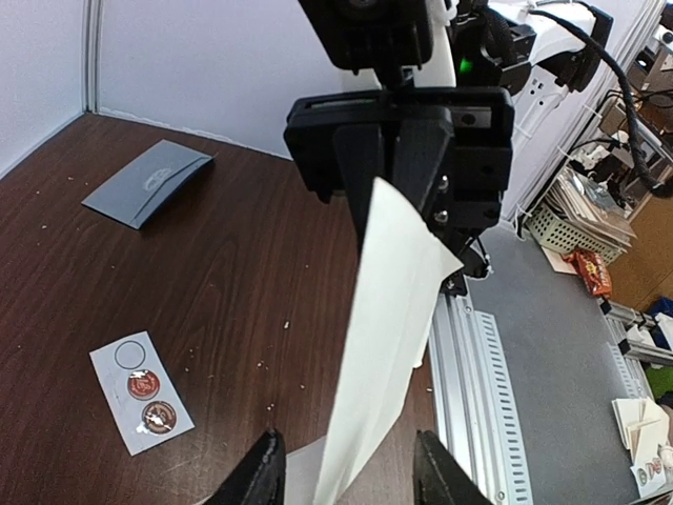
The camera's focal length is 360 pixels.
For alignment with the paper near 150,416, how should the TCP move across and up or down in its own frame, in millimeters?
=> 179mm left / 150mm down.
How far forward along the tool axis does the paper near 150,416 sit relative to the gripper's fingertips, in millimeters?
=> 123mm.
